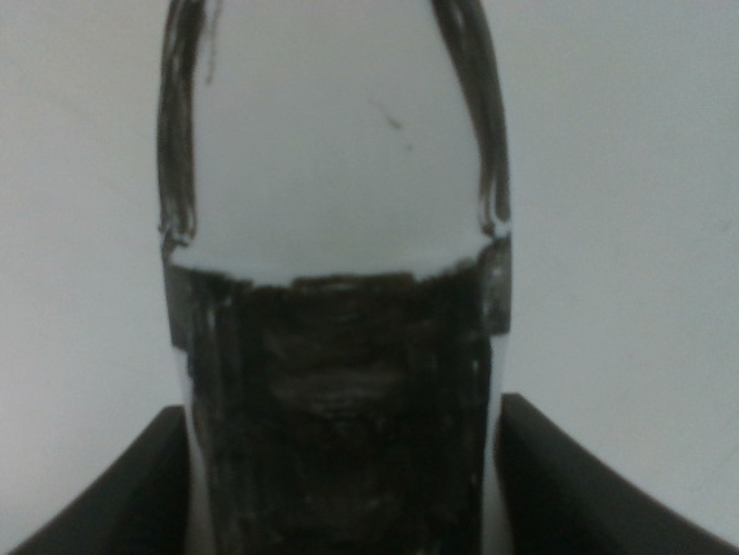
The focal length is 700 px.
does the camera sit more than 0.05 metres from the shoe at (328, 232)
yes
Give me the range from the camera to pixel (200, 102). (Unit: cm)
8.2 centimetres
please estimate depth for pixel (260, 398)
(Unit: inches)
3.2 inches
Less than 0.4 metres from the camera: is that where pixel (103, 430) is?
yes
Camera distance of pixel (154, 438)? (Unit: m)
0.101 metres
